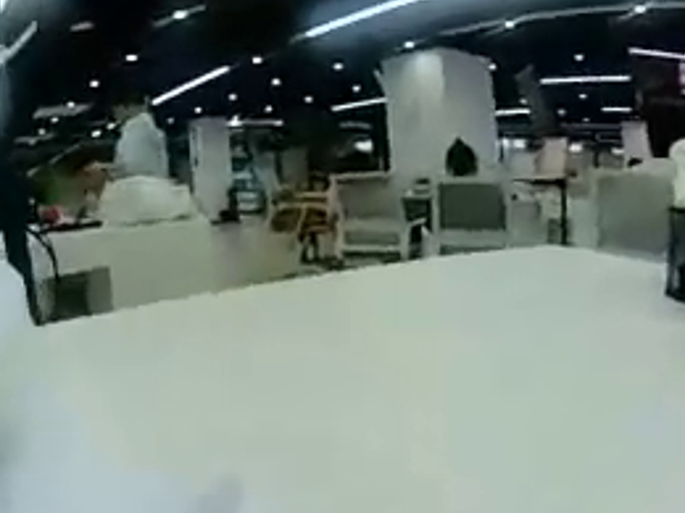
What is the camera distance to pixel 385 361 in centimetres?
34.4

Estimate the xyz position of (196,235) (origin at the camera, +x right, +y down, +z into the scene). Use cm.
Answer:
(-52.0, -8.3, 195.3)

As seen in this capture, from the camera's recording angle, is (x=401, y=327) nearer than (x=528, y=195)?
Yes

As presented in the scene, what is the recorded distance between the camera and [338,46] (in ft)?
17.562

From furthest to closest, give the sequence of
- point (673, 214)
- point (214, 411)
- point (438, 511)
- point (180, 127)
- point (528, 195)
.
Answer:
point (180, 127)
point (528, 195)
point (673, 214)
point (214, 411)
point (438, 511)

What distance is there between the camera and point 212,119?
16.710ft

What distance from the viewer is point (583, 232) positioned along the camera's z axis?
343.9 cm

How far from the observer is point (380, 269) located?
2.229ft

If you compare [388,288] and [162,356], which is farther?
[388,288]

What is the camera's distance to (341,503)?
18.5 cm

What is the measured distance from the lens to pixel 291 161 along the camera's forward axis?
528.1cm

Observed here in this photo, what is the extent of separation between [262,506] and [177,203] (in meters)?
1.916

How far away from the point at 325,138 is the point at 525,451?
528.3 cm

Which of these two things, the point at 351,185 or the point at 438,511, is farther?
the point at 351,185

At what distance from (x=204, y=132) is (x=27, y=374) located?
16.532ft

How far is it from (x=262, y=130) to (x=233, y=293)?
4851mm

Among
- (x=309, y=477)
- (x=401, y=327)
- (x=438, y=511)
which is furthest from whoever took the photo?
(x=401, y=327)

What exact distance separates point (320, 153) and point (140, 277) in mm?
3755

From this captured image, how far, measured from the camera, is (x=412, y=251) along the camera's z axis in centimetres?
349.0

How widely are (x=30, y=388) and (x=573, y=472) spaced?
0.314 m

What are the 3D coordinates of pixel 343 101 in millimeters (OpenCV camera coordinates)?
(65, -1547, 5385)

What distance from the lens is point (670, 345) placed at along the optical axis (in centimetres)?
37.6

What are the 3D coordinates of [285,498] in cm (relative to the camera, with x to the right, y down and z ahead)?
(-1.9, 8.8, 18.8)
